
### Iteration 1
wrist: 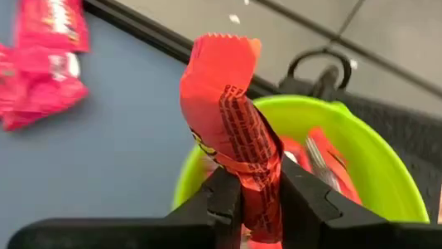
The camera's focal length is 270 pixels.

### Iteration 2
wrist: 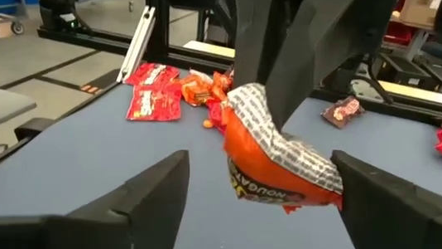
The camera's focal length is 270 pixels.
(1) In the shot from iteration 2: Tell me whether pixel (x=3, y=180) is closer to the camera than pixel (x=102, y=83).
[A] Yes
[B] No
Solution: A

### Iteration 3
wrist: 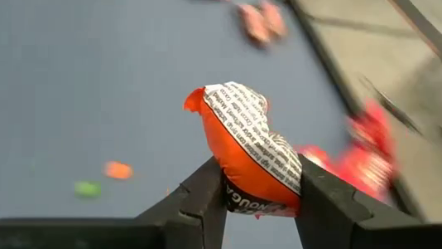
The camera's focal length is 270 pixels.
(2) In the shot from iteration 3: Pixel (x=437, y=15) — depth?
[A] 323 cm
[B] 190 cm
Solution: A

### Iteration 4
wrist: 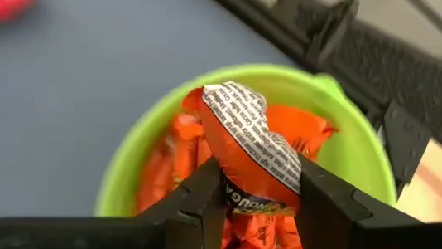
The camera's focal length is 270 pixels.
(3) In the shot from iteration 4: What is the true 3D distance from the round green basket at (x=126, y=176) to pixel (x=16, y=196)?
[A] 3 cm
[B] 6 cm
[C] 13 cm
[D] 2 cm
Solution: C
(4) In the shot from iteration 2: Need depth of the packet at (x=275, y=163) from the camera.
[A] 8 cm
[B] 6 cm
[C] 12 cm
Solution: A
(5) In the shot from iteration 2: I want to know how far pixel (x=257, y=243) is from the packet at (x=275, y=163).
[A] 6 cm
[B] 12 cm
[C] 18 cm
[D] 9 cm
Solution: C
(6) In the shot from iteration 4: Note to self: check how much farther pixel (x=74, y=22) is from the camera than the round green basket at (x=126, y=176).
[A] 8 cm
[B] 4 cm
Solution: A
